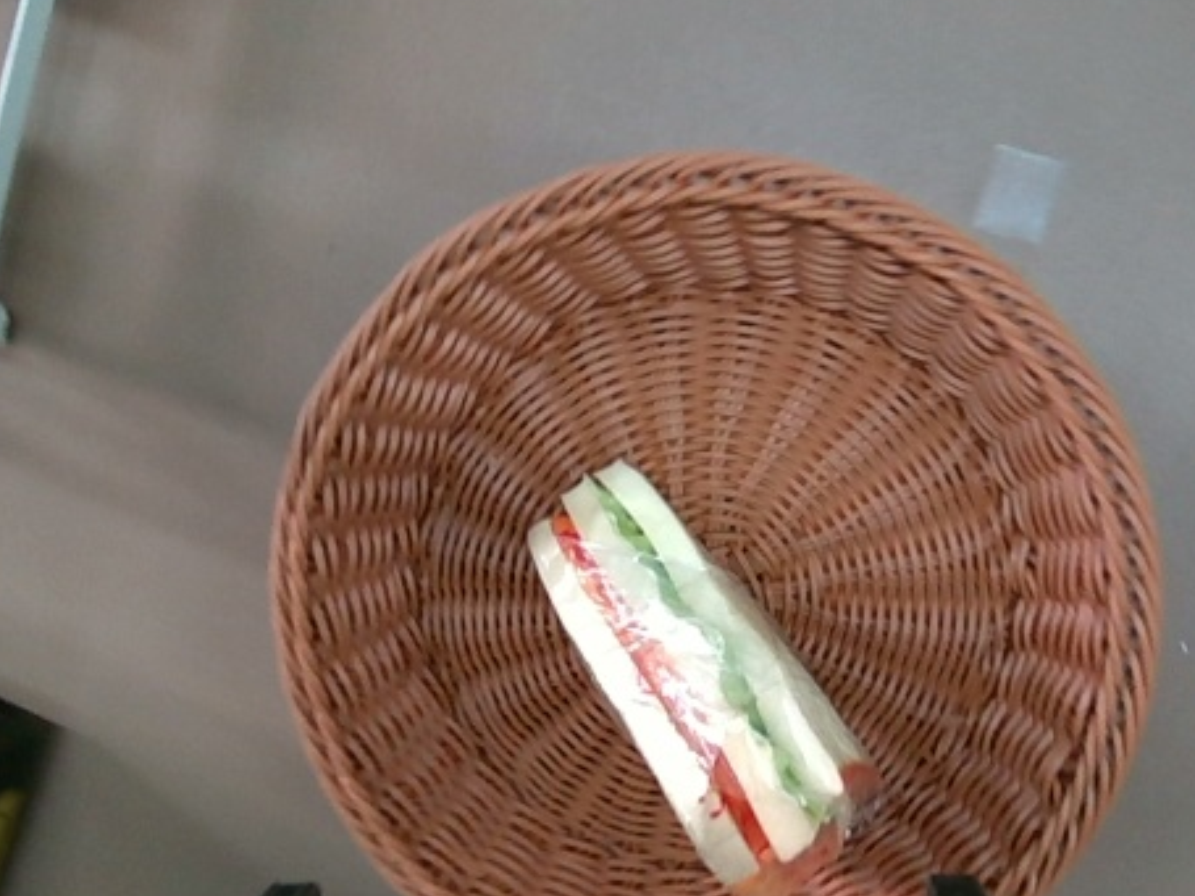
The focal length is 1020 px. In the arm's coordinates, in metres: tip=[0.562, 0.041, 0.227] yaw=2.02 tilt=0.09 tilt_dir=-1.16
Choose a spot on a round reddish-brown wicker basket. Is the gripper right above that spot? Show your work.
Round reddish-brown wicker basket: at (870, 419)
Where the gripper would land: (695, 611)
Offset right in the picture ≈ 0.057 m
Offset up in the picture ≈ 0.054 m
Picture right, in the arm's axes = (cos(yaw), sin(yaw)) = (cos(2.02), sin(2.02)) = (-0.434, 0.901)
Picture up, in the arm's axes = (-sin(yaw), cos(yaw)) = (-0.901, -0.434)
Move = offset right · picture right + offset up · picture up = 0.057 · (-0.434, 0.901) + 0.054 · (-0.901, -0.434) = (-0.073, 0.028) m
New position = tip + move = (0.562, 0.041) + (-0.073, 0.028) = (0.489, 0.069) m
Length of the move = √((-0.073)² + 0.028²) = 0.078 m
Lined up (within 0.02 m)? 0.078 ≥ 0.02, so no
